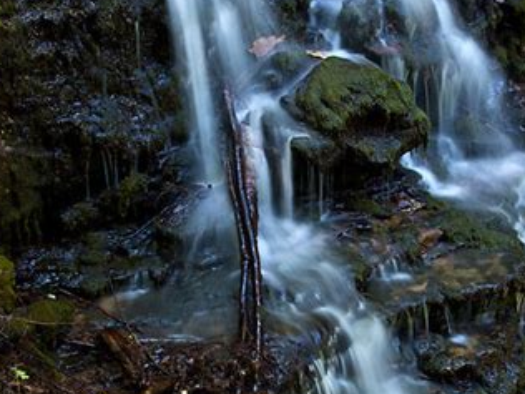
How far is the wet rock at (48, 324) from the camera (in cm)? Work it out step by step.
Endpoints: (13, 318), (75, 318)
Actual size ≈ 32.8 cm
Size in pixels = 75 − 13 = 62 px
Focal length ≈ 940 px
Distance = focal length × actual size / size in pixels = 940 × 32.8 / 62 = 497.3 cm
